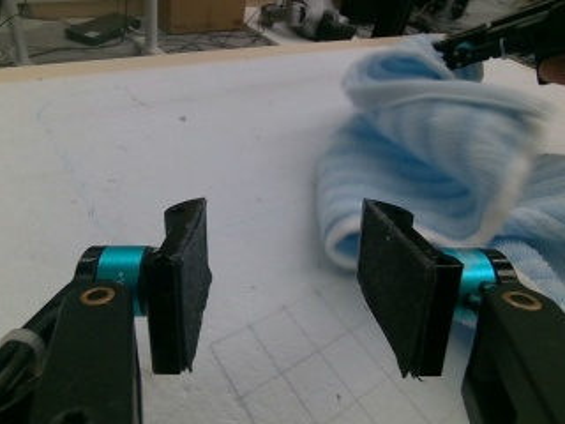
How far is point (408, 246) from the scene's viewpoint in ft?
0.269

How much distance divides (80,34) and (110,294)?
224.4 cm

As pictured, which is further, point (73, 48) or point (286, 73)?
point (73, 48)

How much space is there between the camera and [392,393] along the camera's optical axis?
160 mm

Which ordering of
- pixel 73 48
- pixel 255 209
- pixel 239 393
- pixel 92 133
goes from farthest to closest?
pixel 73 48 > pixel 92 133 > pixel 255 209 > pixel 239 393

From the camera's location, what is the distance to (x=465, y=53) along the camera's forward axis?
10.95 inches

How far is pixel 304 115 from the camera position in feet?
1.077

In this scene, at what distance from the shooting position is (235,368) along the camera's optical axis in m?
0.152

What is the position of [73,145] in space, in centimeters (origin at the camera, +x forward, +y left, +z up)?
(23.5, 13.5, 4.3)

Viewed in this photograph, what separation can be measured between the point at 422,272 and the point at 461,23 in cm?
391.3

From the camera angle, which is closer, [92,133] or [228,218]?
[228,218]

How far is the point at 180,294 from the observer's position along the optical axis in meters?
0.073

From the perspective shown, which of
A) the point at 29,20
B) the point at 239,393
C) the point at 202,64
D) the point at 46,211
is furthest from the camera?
the point at 29,20

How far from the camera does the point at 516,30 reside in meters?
0.258

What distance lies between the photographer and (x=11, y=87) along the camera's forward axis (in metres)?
0.272

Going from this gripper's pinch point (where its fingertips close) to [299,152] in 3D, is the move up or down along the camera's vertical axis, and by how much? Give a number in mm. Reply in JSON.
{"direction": "up", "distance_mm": 51}

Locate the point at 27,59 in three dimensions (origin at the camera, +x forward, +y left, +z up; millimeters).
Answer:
(1465, 1041, 624)

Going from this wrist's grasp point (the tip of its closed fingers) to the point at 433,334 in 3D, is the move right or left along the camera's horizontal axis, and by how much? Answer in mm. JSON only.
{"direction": "right", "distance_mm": 30}

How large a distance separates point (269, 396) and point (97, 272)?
99 mm

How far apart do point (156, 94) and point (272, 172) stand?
129 millimetres

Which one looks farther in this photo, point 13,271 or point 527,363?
point 13,271

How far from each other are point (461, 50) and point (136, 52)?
1943 millimetres

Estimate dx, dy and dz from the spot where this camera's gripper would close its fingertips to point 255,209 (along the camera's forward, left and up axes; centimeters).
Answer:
(11.3, 1.6, 0.9)

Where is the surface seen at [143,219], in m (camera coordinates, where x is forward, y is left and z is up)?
(0.201, 0.075, -0.004)

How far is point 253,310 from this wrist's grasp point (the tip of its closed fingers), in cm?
7.2

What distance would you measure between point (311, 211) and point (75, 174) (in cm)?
14.3

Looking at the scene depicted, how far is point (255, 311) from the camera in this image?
0.173 m
